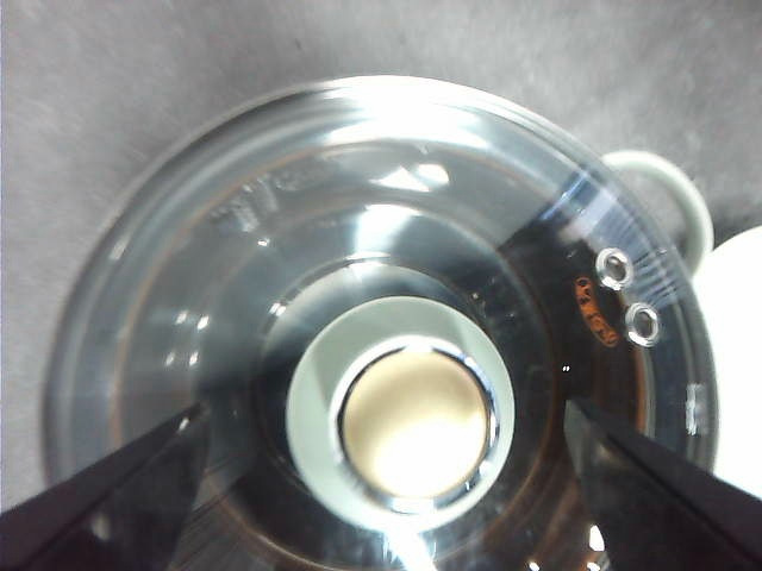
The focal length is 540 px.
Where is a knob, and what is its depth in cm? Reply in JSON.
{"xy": [403, 412], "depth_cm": 14.2}
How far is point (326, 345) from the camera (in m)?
0.16
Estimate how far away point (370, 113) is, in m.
0.21
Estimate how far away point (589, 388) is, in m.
0.26
